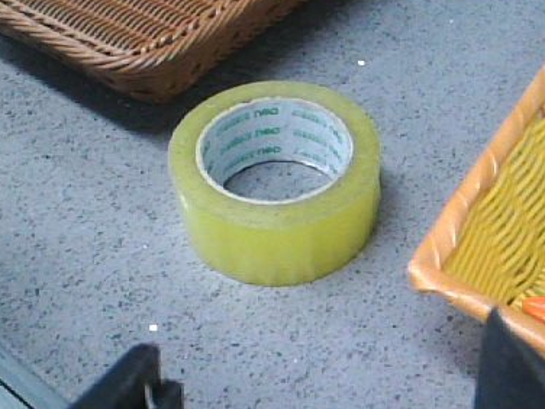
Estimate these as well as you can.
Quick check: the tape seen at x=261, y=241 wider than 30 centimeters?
no

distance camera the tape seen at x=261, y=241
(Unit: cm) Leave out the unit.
34.5

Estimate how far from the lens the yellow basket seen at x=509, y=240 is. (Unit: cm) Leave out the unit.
34.4

